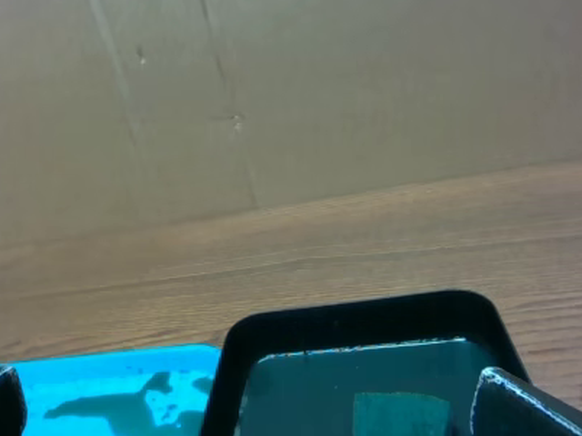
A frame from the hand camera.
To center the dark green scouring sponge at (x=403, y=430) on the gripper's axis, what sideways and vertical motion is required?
The in-plane displacement from the gripper axis to the dark green scouring sponge at (x=403, y=430) amounts to 0.084m to the right and 0.138m down.

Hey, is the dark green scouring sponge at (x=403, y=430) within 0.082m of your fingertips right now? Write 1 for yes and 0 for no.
0

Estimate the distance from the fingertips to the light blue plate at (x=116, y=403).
From the end effector fingertips to the light blue plate at (x=116, y=403) it is 0.317m.

